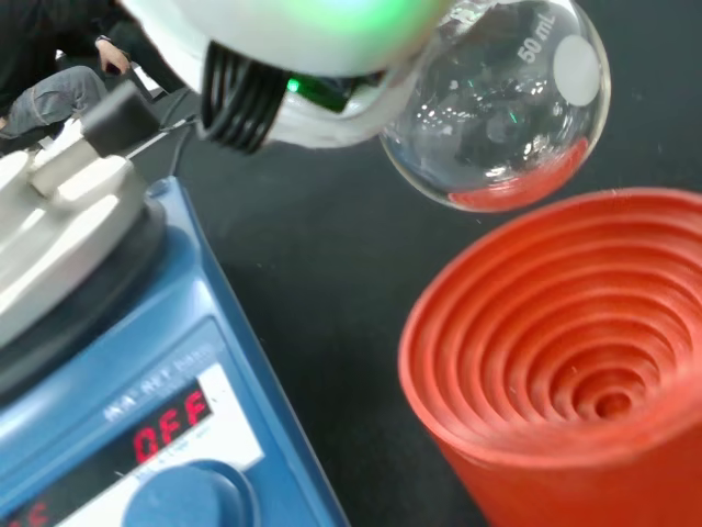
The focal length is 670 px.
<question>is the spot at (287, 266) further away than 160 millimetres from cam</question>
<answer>yes</answer>
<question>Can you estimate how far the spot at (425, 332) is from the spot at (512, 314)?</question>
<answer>Just about 29 millimetres.</answer>
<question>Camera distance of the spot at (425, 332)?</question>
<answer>The spot at (425, 332) sits about 198 millimetres away.</answer>
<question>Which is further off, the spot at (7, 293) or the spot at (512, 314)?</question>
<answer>The spot at (7, 293) is the more distant one.</answer>
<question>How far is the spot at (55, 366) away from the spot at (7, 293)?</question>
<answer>They're about 33 millimetres apart.</answer>
